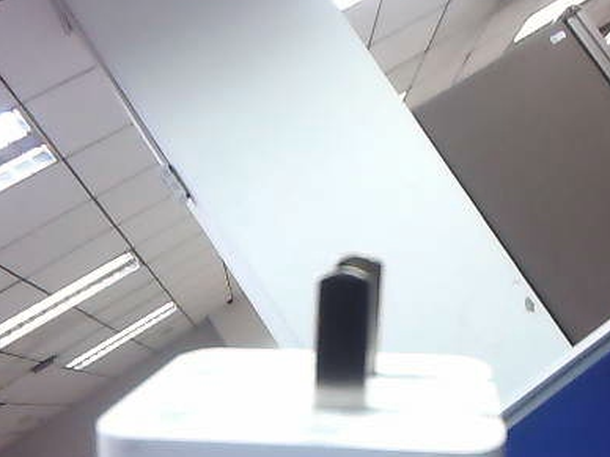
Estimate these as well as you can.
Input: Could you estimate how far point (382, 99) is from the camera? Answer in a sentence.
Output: In camera coordinates, point (382, 99) has a depth of 201.6 centimeters.
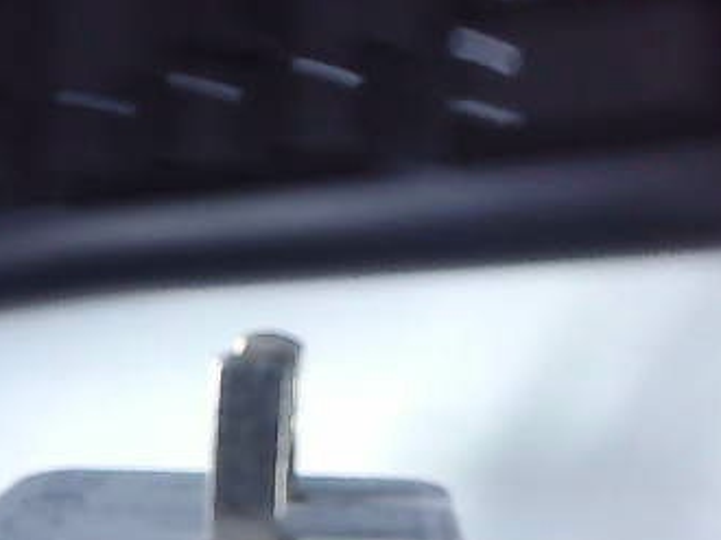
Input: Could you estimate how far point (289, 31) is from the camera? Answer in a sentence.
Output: In camera coordinates, point (289, 31) has a depth of 16.1 centimeters.
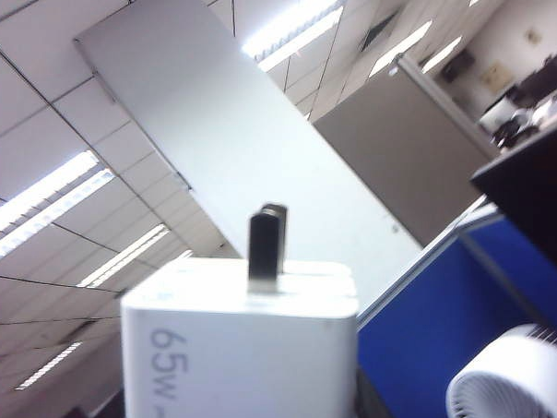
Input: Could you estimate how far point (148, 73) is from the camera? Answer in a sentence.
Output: In camera coordinates, point (148, 73) has a depth of 201.7 centimeters.
